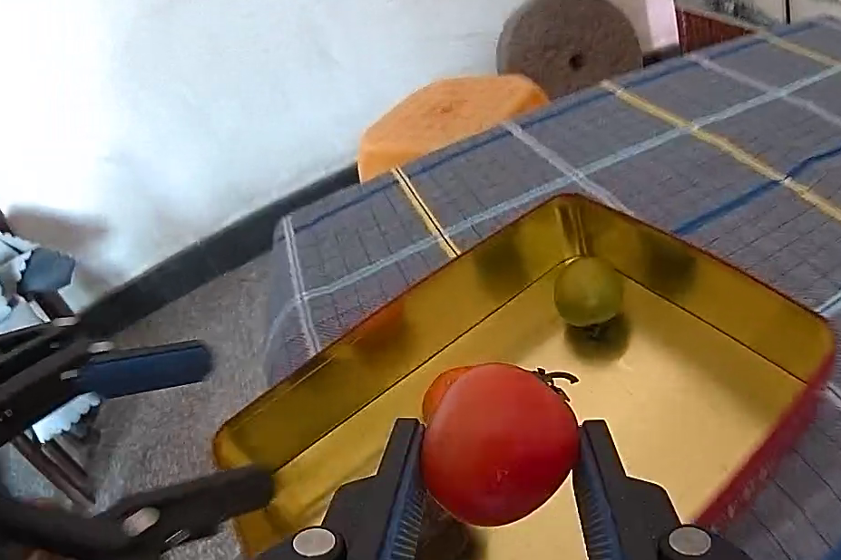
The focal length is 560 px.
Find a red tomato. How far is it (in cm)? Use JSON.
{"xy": [503, 444], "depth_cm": 9.9}
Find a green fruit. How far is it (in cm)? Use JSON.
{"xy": [589, 292], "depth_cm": 27.7}
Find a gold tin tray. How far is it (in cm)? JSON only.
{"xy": [684, 403], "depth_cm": 24.9}
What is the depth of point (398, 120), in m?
0.999
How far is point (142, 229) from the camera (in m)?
1.526
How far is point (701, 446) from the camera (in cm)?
23.0
